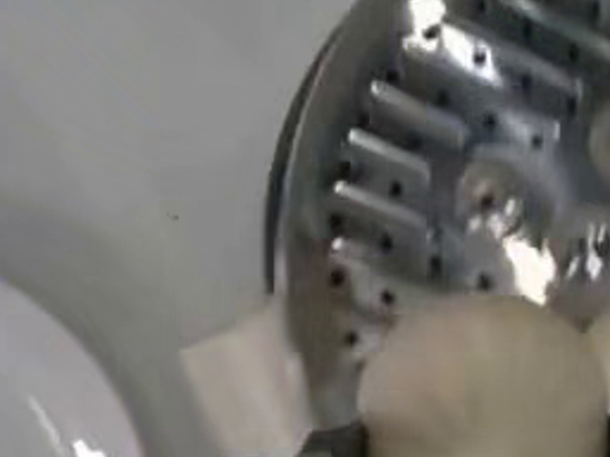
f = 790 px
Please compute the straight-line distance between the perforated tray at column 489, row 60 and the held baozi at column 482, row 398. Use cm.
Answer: roughly 18.8 cm
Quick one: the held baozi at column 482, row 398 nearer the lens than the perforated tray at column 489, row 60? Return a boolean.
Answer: True
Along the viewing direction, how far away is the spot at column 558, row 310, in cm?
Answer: Maybe 35.7 cm.
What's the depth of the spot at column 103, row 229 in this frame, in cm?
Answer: Roughly 48.8 cm from the viewpoint.
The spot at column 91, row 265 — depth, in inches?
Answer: It's 19.2 in away.
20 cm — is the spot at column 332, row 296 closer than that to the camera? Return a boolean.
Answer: False
